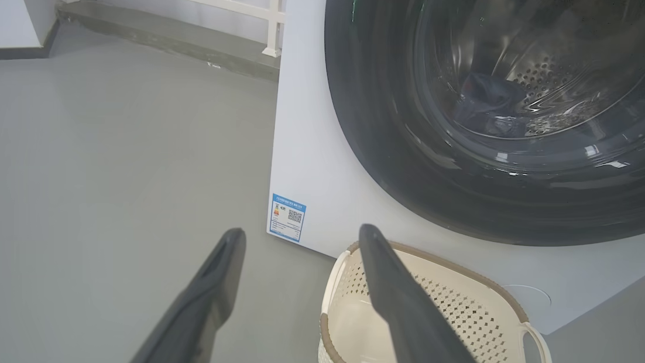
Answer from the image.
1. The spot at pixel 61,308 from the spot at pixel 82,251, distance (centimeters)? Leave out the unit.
11
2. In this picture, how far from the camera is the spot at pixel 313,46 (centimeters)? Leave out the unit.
35
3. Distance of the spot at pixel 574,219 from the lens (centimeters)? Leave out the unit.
33
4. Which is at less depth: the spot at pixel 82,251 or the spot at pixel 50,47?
spot at pixel 82,251
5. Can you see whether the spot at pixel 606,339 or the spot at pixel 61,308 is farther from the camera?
spot at pixel 606,339
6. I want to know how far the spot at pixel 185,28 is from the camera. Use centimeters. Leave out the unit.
113
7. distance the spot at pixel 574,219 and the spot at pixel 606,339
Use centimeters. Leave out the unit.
44
